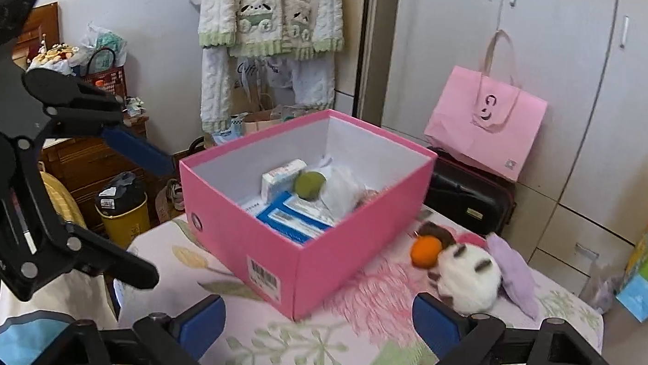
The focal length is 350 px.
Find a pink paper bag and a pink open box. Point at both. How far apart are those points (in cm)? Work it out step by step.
Pink paper bag: at (484, 124), depth ≈ 87.9 cm
Pink open box: at (323, 272), depth ≈ 34.3 cm
Offset across the image ≈ 57.8 cm
Depth offset = 87.9 - 34.3 = 53.6 cm
Total distance = √(offset across the image² + depth offset²) = √(57.8² + 53.6²) = 78.8 cm
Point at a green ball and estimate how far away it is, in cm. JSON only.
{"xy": [309, 185], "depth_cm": 51.4}
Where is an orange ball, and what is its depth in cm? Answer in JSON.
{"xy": [425, 251], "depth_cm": 42.1}
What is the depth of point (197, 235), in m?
0.434
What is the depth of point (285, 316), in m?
0.358
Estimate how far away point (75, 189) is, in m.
1.152
